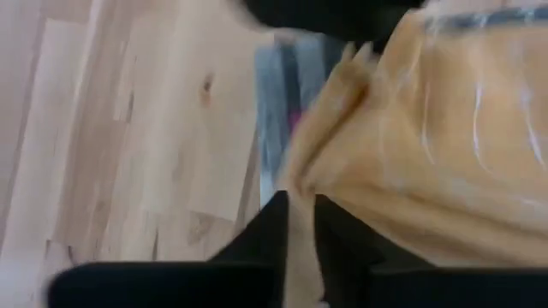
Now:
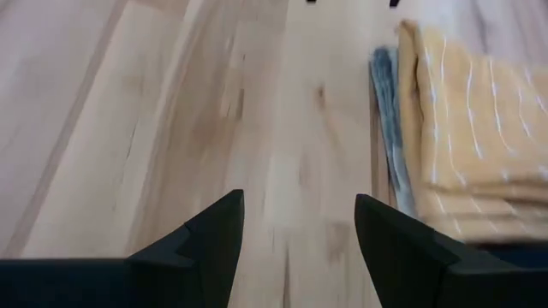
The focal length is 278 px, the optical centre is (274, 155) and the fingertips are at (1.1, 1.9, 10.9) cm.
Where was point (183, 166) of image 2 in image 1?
[88, 161]
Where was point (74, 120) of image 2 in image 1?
[22, 132]
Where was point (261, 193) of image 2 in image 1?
[140, 184]
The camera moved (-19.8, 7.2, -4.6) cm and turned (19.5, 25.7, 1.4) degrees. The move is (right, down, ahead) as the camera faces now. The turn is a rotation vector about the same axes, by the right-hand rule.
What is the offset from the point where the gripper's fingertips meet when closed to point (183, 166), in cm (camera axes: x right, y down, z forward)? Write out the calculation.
Match in image 1: (88, 161)
Lens distortion: small
With the camera's turn undone = (88, 161) rotated by (-19.5, -25.7, -1.4) degrees = (-241, 313)
Shift in x = -241 - 183 = -424 px
Pixels from centre = -241 - 274 = -515 px
Depth = (focal length * move right - pixels from centre * move ahead) / shift = (278 * (-19.8) - (-515) * (-4.6)) / (-424) = (-5504.4 - 2369) / (-424) = -7873.4 / (-424) = 18.6 cm
Right of the camera = (x - centre x) * depth / focal length = (183 - 274) * 18.6 / 278 = -6.1 cm
Down from the camera = (y - centre y) * depth / focal length = (166 - 155) * 18.6 / 278 = 0.7 cm
From the fingertips = (right, down, depth) - fingertips = (-6.1, 0.7, 18.6) - (1.1, 1.9, 10.9) = (-7.2, -1.2, 7.7) cm
Is that point where the fingertips would close? no
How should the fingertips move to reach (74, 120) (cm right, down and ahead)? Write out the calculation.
Match in image 1: (22, 132)
Lens distortion: small
With the camera's turn undone = (22, 132) rotated by (-19.5, -25.7, -1.4) degrees = (-444, 272)
Shift in x = -444 - 74 = -518 px
Pixels from centre = -444 - 274 = -718 px
Depth = (focal length * move right - pixels from centre * move ahead) / shift = (278 * (-19.8) - (-718) * (-4.6)) / (-518) = (-5504.4 - 3302.8) / (-518) = -8807.2 / (-518) = 17.0 cm
Right of the camera: about -12.4 cm
Down from the camera: about -2.2 cm
From the fingertips = (right, down, depth) - fingertips = (-12.4, -2.2, 17.0) - (1.1, 1.9, 10.9) = (-13.5, -4.1, 6.1) cm
Is that point where the fingertips would close? no
